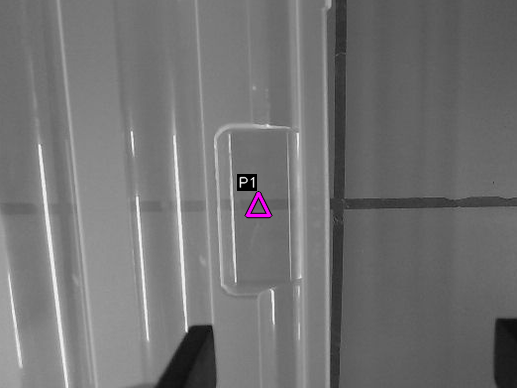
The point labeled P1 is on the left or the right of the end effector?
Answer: left
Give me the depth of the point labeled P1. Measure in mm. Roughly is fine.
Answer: about 422 millimetres
